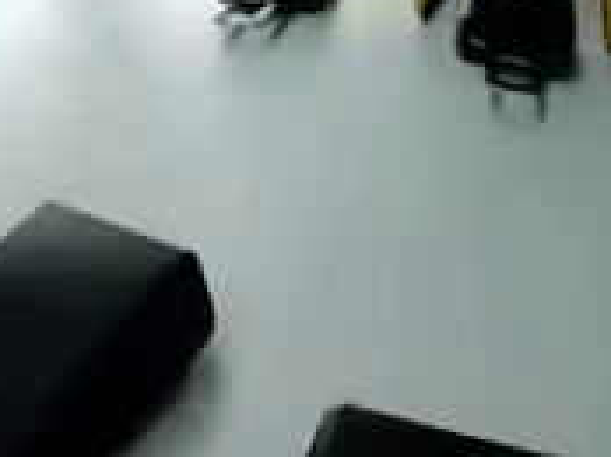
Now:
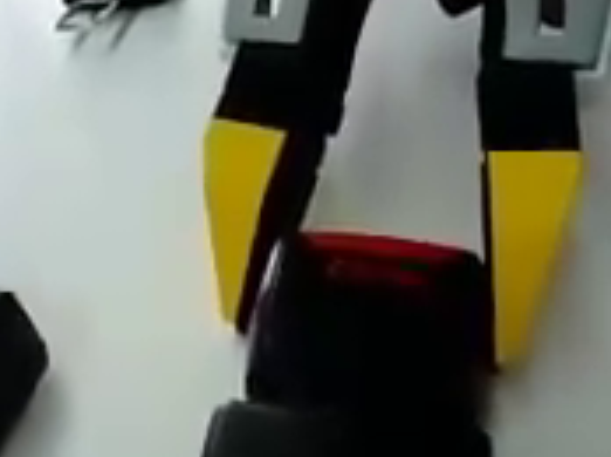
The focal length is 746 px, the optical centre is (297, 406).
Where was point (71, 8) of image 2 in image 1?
[229, 5]
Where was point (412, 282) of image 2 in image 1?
moved
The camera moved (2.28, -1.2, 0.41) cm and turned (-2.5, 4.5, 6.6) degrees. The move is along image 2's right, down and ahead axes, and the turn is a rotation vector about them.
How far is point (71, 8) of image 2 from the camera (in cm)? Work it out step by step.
Match in image 1: (229, 5)
Lens distortion: too large to triangulate
Depth ≈ 28.0 cm
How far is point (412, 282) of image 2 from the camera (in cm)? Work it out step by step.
Match in image 1: it moved, so can't triangulate
Depth ≈ 15.3 cm
